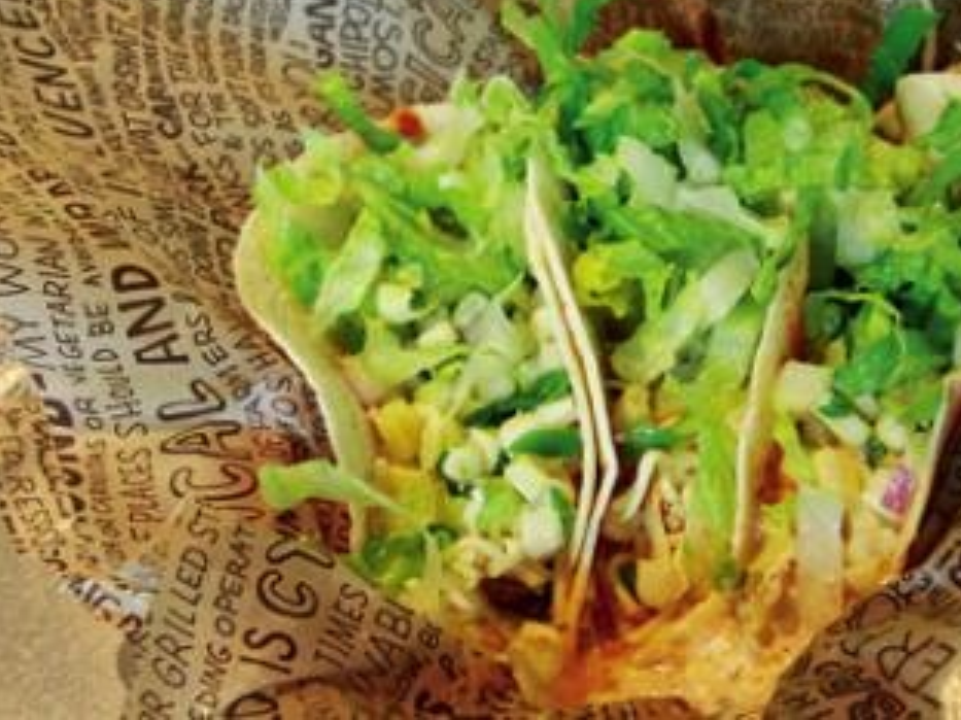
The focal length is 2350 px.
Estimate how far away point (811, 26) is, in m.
0.692
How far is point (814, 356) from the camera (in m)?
0.552
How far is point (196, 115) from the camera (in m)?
0.592
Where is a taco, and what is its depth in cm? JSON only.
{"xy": [434, 363], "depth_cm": 54.3}
